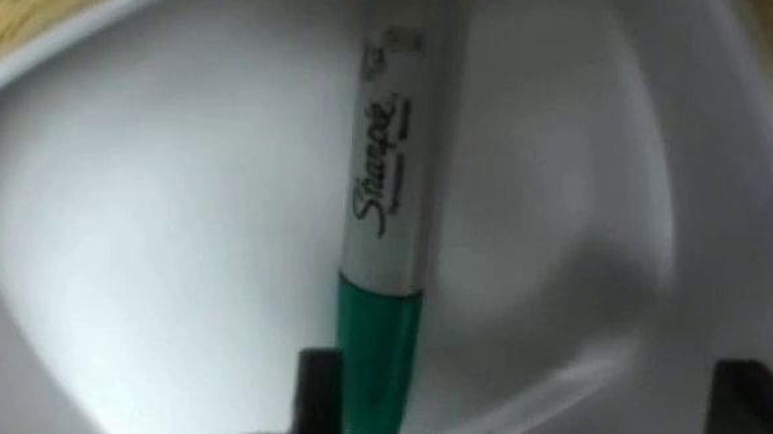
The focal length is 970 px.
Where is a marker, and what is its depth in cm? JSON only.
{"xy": [404, 72], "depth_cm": 21.9}
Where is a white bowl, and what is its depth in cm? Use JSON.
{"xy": [86, 237], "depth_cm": 23.9}
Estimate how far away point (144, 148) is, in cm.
22.8
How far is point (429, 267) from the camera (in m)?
0.252
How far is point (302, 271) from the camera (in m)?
0.249
